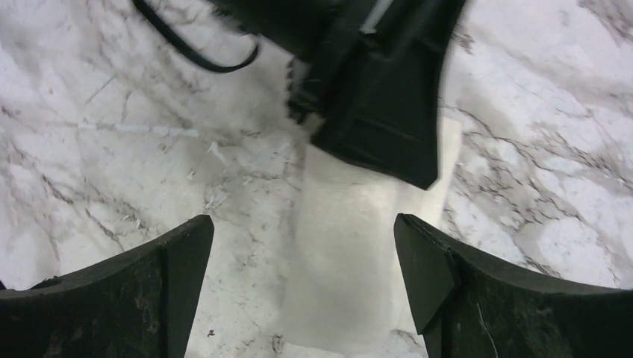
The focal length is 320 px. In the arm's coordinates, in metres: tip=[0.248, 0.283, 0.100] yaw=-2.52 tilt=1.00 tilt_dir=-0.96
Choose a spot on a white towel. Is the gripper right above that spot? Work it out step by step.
White towel: pixel (345, 302)
Spot straight below the gripper: (305, 221)
Gap right in the picture ≈ 0.029 m
Gap up in the picture ≈ -0.056 m
Picture right, in the arm's axes = (cos(yaw), sin(yaw)) = (cos(-2.52), sin(-2.52)) = (-0.813, -0.582)
Picture up, in the arm's axes = (-sin(yaw), cos(yaw)) = (0.582, -0.813)
Move = gap right * picture right + gap up * picture up = 0.029 * (-0.813, -0.582) + (-0.056) * (0.582, -0.813) = (-0.056, 0.029) m
New position = tip + move = (0.248, 0.283) + (-0.056, 0.029) = (0.192, 0.312) m
Length of the move = sqrt((-0.056)^2 + 0.029^2) = 0.063 m
Lined up (within 0.02 m)? 0.063 >= 0.02, so no
